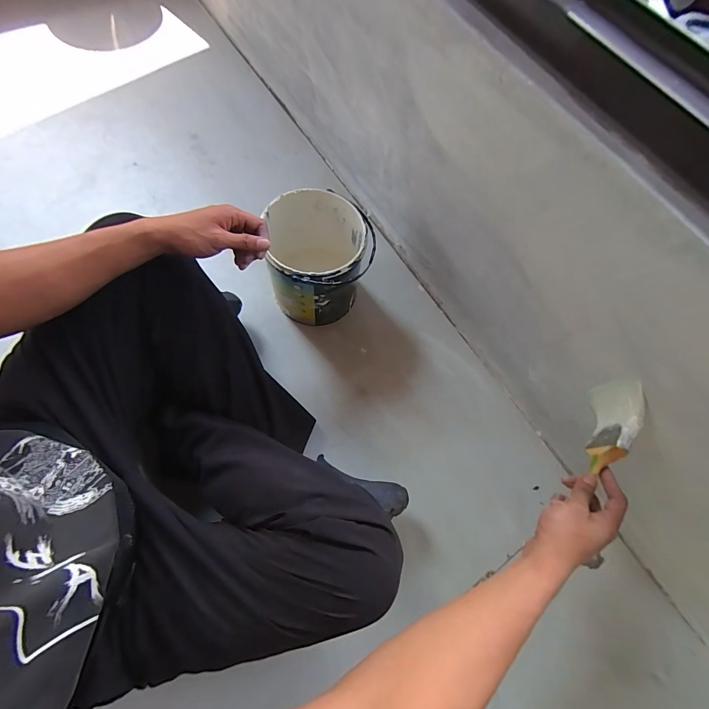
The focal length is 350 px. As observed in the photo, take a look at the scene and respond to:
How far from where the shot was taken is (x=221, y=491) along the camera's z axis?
475 mm

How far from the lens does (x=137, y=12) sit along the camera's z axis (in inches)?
40.60

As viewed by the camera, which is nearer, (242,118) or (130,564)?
(130,564)

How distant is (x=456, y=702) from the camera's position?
0.938 ft

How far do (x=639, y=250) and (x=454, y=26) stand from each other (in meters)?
0.343

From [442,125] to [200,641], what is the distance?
28.73 inches

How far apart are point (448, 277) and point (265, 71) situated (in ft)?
2.556

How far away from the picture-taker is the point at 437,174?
22.55 inches

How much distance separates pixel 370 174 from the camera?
29.20 inches

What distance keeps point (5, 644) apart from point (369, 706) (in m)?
0.256

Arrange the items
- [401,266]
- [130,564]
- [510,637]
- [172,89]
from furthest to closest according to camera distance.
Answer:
[172,89]
[401,266]
[130,564]
[510,637]

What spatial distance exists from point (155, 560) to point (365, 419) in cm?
38.2

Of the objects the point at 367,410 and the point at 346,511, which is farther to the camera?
the point at 367,410

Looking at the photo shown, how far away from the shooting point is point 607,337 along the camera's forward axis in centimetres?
47.3

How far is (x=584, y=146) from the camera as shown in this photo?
361mm

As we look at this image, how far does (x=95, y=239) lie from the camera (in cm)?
41.7

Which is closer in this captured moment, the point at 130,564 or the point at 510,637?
the point at 510,637

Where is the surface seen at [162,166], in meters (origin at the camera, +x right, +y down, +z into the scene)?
(-0.465, -0.455, 0.840)

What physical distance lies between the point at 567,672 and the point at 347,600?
47.7cm

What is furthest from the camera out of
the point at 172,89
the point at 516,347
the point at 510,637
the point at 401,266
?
the point at 172,89

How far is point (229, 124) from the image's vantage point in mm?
904

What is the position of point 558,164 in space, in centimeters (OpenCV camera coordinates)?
(23.1, -21.5, 39.3)

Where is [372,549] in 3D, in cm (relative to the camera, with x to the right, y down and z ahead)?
(2.0, 21.6, 38.5)
